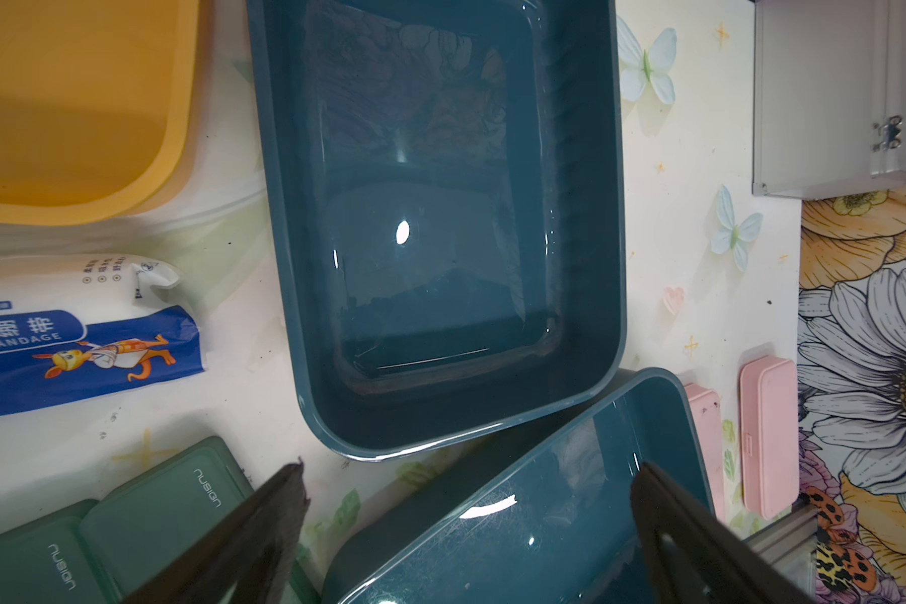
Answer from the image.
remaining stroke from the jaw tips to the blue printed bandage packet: 90 millimeters
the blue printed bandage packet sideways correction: Left 203 millimeters
